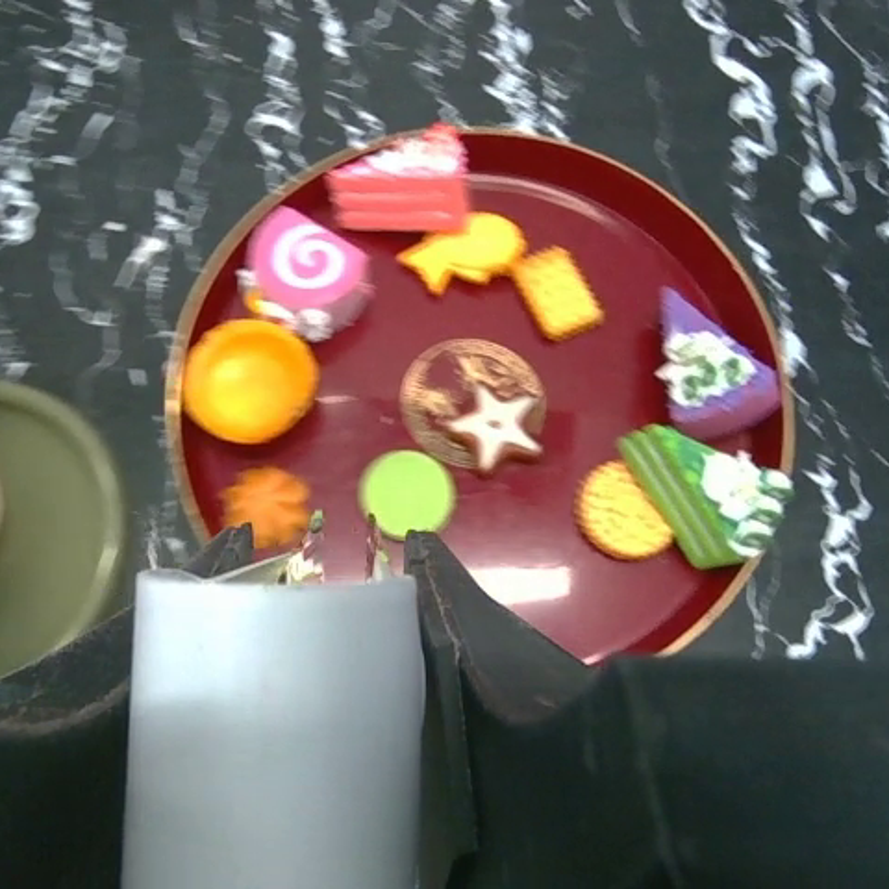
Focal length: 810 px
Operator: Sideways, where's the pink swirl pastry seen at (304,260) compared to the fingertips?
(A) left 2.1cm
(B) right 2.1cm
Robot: (A)
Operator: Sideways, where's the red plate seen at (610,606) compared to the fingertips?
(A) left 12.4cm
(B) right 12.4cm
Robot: (B)
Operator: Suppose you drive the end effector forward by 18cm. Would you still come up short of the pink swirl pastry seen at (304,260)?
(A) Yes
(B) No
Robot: (A)
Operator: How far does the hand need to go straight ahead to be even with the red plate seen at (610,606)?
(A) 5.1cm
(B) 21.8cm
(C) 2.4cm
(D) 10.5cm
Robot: (D)
